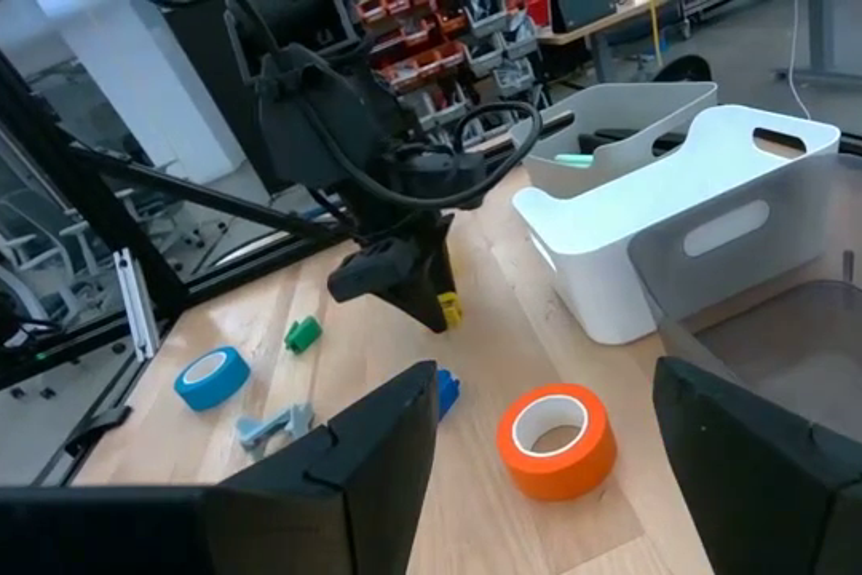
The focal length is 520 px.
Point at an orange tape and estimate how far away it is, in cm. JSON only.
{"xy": [554, 476], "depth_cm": 25.8}
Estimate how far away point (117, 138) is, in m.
4.09
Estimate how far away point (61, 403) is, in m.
2.61
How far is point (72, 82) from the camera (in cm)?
388.6
